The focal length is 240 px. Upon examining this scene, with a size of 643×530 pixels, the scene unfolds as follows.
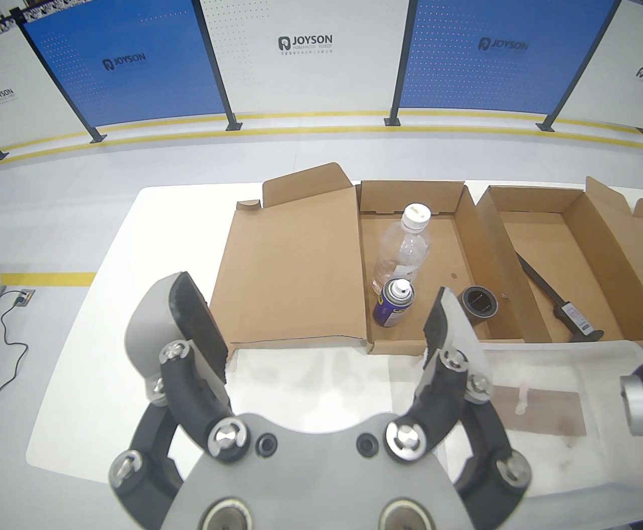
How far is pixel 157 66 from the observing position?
6.002 feet

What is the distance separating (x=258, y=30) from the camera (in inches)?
64.95

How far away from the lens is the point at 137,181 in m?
1.887

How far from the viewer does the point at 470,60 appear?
1.749 meters

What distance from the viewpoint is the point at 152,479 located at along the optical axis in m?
0.061

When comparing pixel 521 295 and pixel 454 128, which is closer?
pixel 521 295

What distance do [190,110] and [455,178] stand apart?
2.401 m

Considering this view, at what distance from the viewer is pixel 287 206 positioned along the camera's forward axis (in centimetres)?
50.7

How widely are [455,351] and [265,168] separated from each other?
2.059 metres

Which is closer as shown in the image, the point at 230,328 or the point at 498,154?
the point at 230,328

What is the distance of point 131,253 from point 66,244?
173.8 centimetres

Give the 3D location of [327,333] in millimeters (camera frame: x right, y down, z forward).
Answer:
(15, 82, 345)

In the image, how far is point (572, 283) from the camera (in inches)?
16.39

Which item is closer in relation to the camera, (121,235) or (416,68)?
(121,235)

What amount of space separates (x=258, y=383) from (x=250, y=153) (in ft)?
6.872

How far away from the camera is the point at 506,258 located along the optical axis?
1.326ft

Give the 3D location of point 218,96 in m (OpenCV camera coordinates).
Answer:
(-0.874, -1.594, 2.051)
